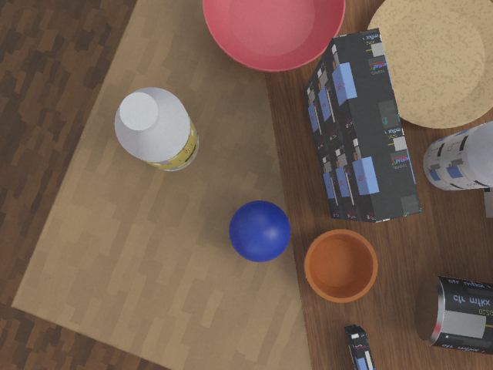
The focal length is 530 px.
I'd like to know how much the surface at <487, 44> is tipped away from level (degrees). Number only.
25
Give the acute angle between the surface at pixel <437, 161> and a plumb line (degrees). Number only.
0
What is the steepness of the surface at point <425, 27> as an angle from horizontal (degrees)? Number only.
0
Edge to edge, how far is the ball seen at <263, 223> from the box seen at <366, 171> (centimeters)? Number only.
5.1
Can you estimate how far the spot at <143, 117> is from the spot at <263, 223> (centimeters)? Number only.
18.5
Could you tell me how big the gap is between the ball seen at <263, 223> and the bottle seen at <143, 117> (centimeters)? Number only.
7.6
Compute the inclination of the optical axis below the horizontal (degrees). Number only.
87
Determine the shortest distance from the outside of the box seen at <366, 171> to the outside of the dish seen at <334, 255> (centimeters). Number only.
1.1
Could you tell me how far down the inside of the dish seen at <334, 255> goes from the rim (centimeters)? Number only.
3.0
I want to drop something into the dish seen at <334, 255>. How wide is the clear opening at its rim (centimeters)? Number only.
6.9
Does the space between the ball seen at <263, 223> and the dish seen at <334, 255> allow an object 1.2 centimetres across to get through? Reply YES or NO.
YES
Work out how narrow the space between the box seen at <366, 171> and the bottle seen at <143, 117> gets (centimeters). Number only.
12.8
